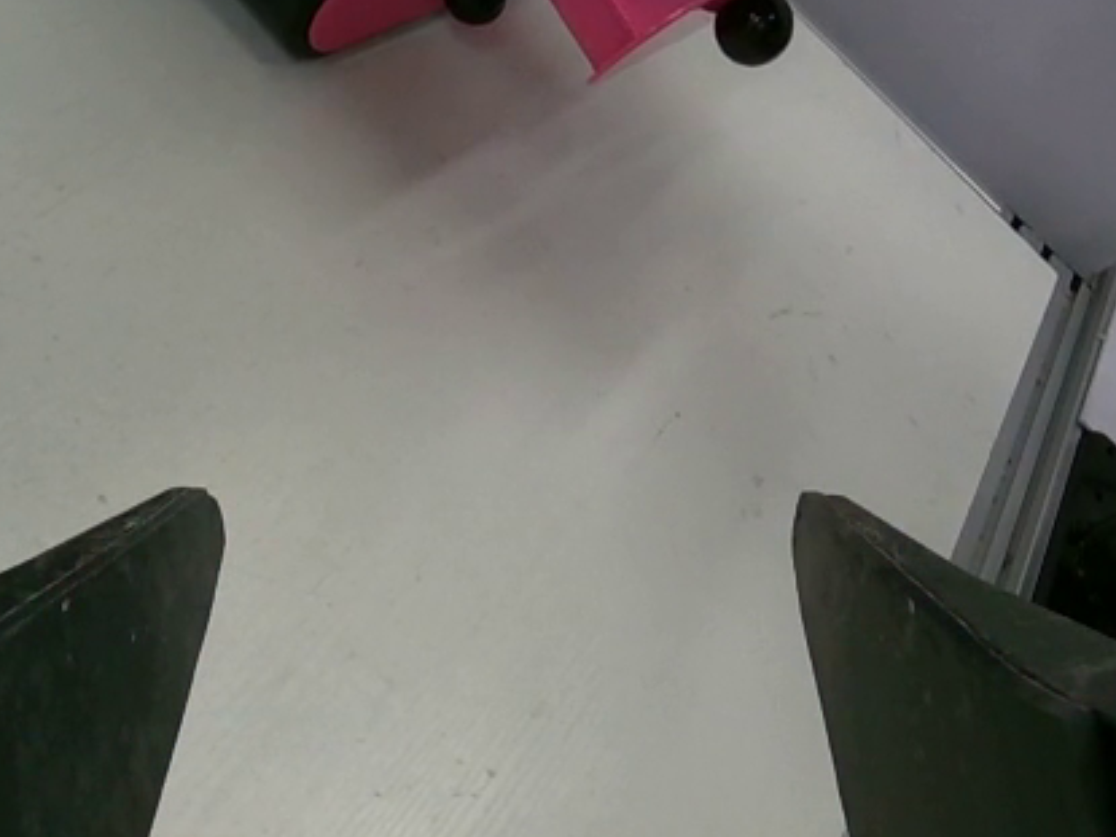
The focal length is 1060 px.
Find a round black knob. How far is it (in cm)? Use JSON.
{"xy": [754, 25], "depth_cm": 41.0}
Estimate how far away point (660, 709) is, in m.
0.405
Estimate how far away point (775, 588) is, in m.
0.459
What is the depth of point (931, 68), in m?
0.729
